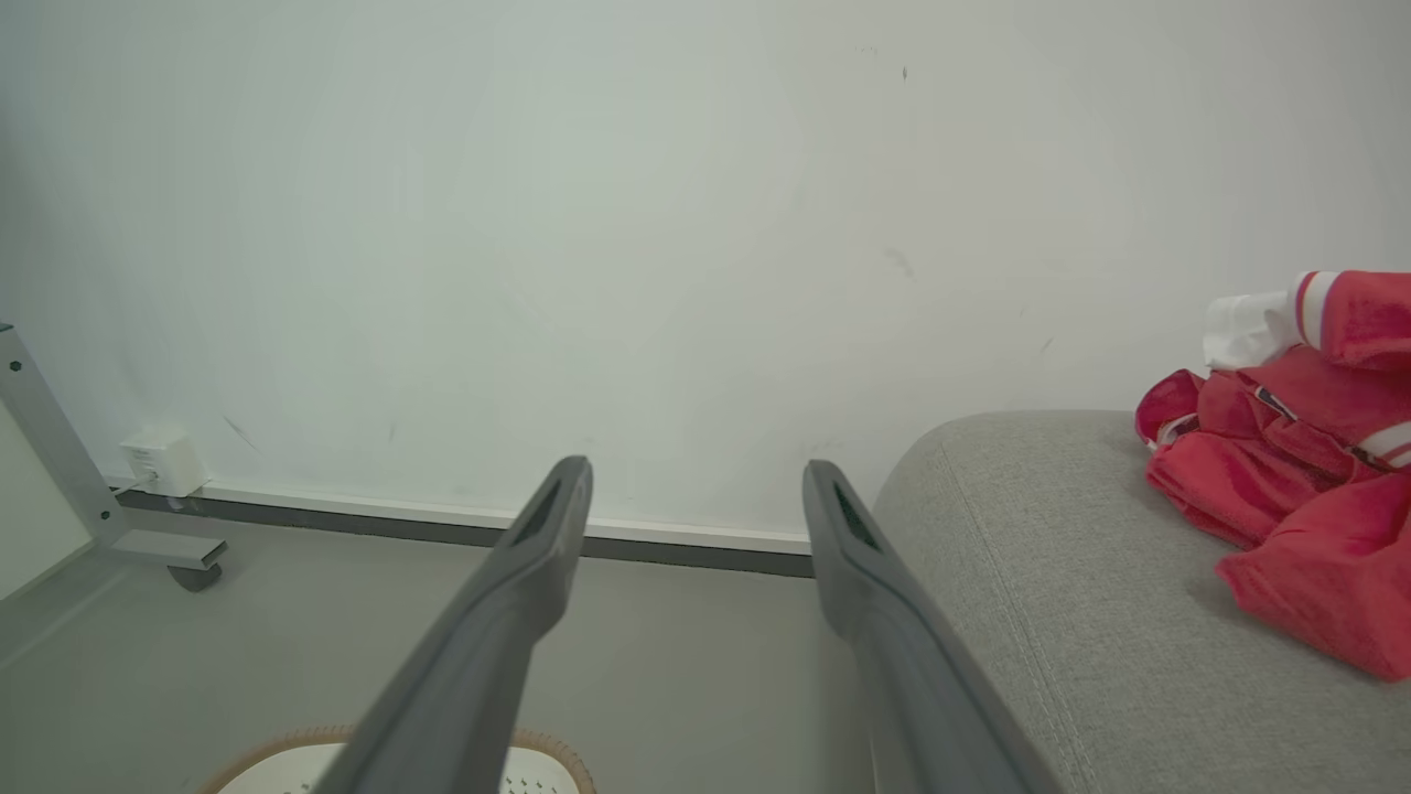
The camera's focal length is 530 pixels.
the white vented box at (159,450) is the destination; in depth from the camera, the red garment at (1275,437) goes farther
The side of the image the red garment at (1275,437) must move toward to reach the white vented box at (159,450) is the left.
